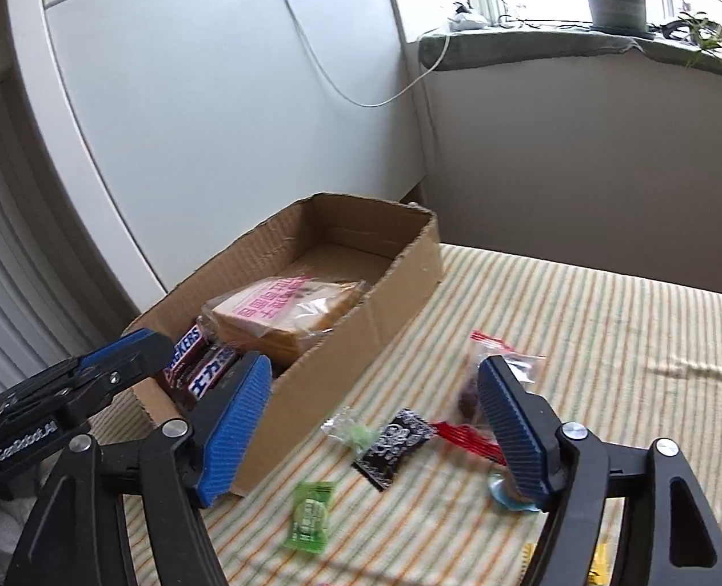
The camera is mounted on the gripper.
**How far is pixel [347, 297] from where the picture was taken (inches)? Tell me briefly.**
About 10.0 in from the camera.

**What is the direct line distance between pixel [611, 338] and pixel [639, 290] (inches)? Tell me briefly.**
Close to 2.6 in.

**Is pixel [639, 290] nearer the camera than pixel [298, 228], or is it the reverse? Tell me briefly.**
Pixel [639, 290], I think.

